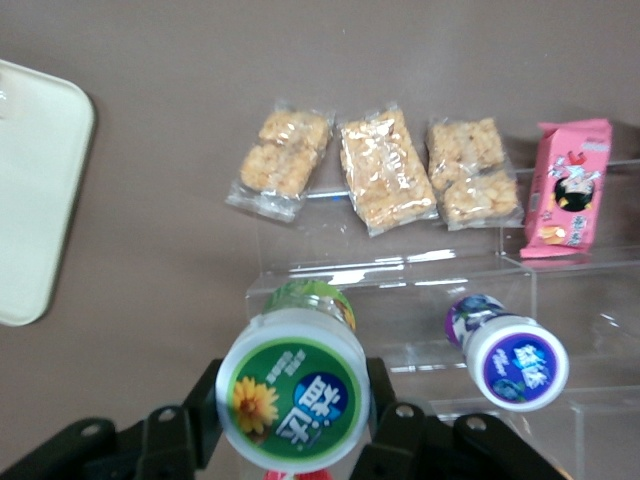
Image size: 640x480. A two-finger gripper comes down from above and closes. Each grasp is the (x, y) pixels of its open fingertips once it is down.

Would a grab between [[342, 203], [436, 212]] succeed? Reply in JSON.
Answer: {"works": false, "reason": "blocked"}

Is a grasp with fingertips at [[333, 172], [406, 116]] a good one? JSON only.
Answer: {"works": true}

